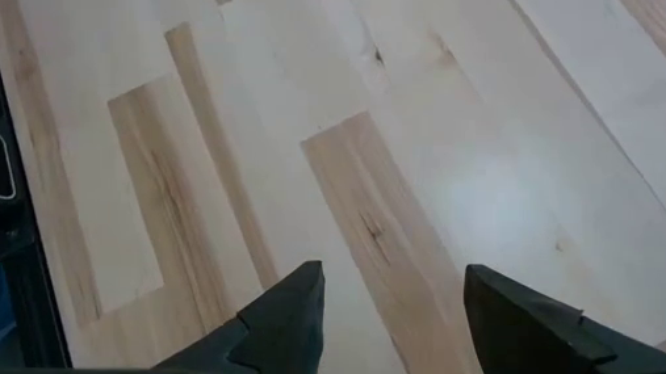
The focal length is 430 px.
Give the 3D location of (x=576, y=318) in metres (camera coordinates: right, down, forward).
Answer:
(0.042, 0.023, 0.071)

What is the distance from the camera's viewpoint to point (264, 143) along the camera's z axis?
219 millimetres

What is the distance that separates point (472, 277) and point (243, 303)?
12.7cm

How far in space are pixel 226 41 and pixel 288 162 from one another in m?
0.08

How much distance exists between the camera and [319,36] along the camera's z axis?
23.2 centimetres

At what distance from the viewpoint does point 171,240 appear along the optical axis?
0.693ft

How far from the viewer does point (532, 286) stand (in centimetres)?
17.7

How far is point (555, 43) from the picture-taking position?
0.21m

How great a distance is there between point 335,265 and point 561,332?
0.14m

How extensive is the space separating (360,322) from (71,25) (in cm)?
24.0

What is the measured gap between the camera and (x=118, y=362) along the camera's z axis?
0.648 feet

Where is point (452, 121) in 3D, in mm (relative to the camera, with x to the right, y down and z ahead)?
(58, -32, 206)

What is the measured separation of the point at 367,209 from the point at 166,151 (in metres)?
0.11

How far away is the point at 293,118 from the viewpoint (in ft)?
0.72

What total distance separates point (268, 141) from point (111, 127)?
0.09m

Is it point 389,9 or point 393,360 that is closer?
point 393,360

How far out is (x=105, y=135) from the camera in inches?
9.28

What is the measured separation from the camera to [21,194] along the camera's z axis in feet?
0.74

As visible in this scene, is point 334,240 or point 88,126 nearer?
point 334,240

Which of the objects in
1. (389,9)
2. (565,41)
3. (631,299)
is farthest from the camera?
(389,9)

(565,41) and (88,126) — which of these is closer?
(565,41)

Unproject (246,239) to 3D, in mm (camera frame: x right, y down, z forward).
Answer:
(-41, 25, 205)

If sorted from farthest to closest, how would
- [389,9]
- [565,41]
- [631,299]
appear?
1. [389,9]
2. [565,41]
3. [631,299]
